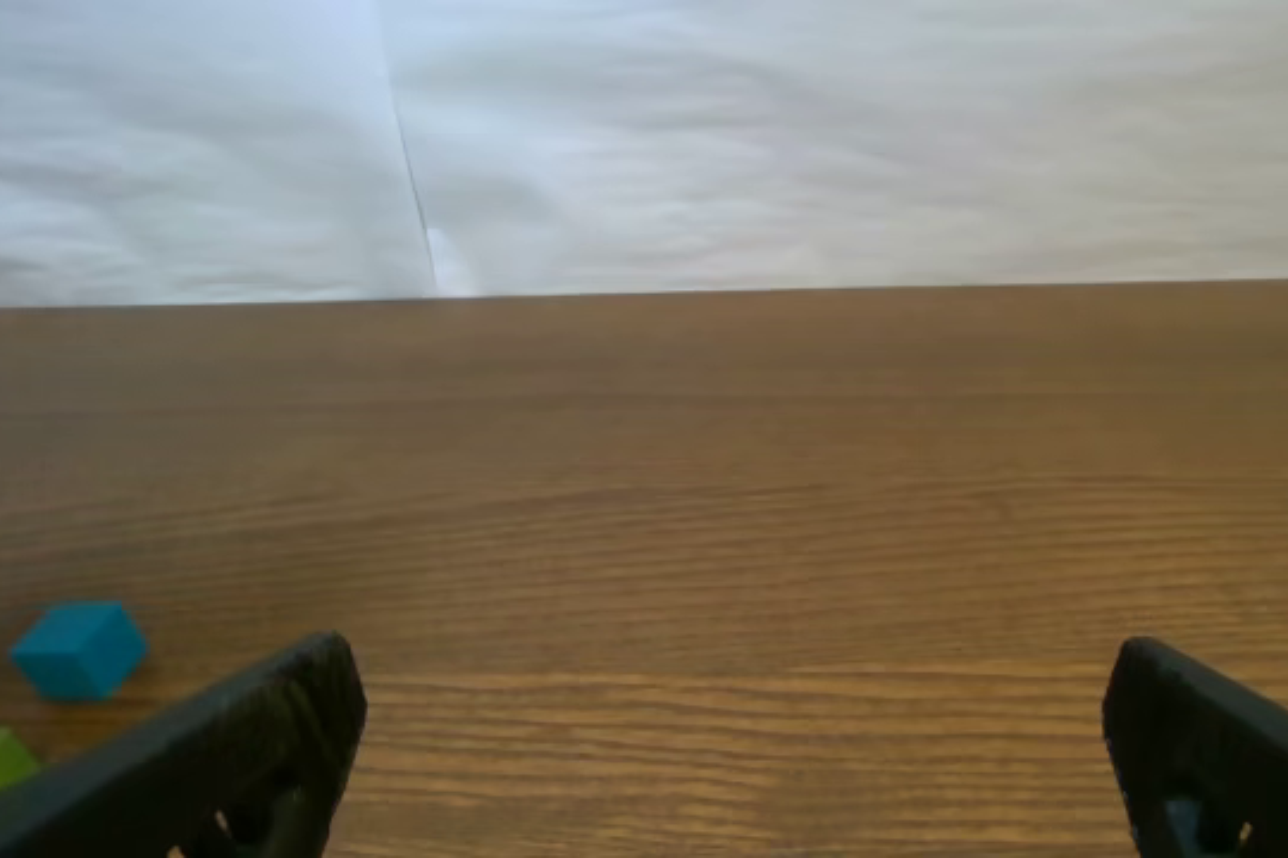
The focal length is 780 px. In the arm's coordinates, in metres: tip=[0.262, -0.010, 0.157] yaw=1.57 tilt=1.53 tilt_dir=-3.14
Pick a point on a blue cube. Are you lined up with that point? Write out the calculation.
Blue cube: at (77, 644)
Where the gripper would land if lowered straight down: below the picture
Error right in the picture ≈ -0.256 m
Error up in the picture ≈ 0.139 m
Picture right, in the arm's axes = (cos(yaw), sin(yaw)) = (cos(1.57), sin(1.57)) = (0.001, 1.000)
Picture up, in the arm's axes = (-sin(yaw), cos(yaw)) = (-1.000, 0.001)
Move = error right · picture right + error up · picture up = -0.256 · (0.001, 1.000) + 0.139 · (-1.000, 0.001) = (-0.139, -0.256) m
New position = tip + move = (0.262, -0.010) + (-0.139, -0.256) = (0.123, -0.266) m
Length of the move = √((-0.139)² + (-0.256)²) = 0.291 m
Lined up (within 0.02 m)? 0.291 ≥ 0.02, so no
